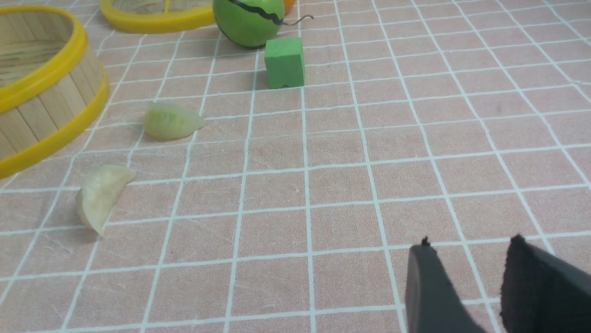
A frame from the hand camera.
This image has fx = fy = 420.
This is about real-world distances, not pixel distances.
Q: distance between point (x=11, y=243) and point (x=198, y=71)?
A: About 0.243 m.
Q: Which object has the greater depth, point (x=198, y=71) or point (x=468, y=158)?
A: Point (x=198, y=71).
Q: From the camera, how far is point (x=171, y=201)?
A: About 0.314 m.
